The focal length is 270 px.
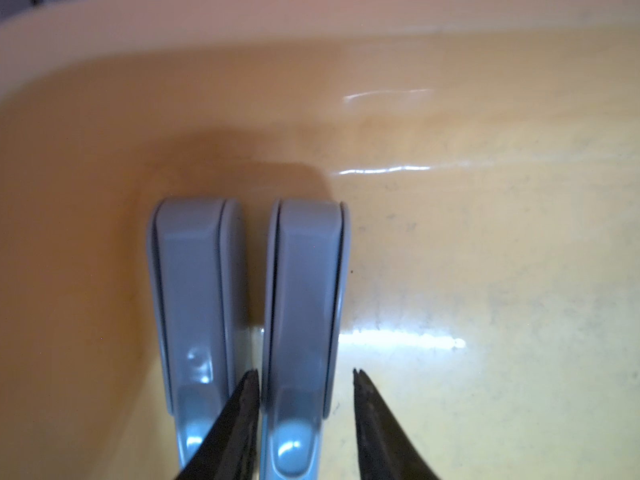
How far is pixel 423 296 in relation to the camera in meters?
0.130

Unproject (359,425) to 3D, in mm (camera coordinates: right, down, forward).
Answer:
(12, 54, 85)

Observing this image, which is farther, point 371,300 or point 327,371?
point 371,300

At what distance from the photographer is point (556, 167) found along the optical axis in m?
0.120

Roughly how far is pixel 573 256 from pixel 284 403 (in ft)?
0.464

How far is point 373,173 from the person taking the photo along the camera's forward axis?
114 mm

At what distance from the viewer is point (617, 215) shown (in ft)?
0.421

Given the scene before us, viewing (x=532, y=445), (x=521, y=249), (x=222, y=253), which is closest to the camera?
(x=222, y=253)

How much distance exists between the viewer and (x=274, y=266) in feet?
0.294

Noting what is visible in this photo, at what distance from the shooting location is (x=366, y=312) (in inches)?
5.09

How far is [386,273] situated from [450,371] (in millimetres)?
60

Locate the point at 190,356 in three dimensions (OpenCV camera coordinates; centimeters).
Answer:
(-4.6, 3.9, 9.3)

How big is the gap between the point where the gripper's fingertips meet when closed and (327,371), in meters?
0.010

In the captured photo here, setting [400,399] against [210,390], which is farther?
[400,399]

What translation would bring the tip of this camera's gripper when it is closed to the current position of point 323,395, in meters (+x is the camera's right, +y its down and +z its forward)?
(0.007, 0.004, 0.003)

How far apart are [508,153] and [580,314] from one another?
0.278 ft

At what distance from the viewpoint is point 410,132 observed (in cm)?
11.1

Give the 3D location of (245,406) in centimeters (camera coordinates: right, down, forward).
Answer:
(-2.2, 4.5, 7.7)

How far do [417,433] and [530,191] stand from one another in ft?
0.408

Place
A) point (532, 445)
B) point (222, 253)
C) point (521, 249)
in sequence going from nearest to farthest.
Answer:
1. point (222, 253)
2. point (521, 249)
3. point (532, 445)

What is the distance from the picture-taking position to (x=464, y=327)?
13.5 cm

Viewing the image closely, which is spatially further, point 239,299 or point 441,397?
point 441,397

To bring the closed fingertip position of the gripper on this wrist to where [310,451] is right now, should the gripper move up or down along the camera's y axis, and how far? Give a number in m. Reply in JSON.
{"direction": "down", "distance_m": 0.025}

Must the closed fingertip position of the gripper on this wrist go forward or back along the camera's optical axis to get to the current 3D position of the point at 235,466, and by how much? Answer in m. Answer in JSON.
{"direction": "back", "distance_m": 0.029}

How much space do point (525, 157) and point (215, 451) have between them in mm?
146

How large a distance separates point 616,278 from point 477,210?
7.8 cm

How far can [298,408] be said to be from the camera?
0.318ft
